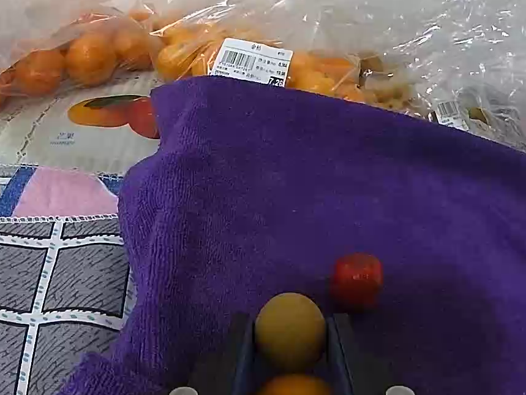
left or right: which way does the purple towel near [417, 202] go to reach the small yellow-green fruit near [289, 330]? left
Is the small yellow-green fruit near [289, 330] thinner than 1 cm in width? no
Would the robot find the small red fruit near [356, 281] too wide for its fingers, which open to 1 cm? yes
Does the purple towel near [417, 202] have to move farther from or closer to the camera to get to the small red fruit near [356, 281]? closer
If someone slid the small red fruit near [356, 281] over to the purple towel near [417, 202], would it travel up or down in the frame? up
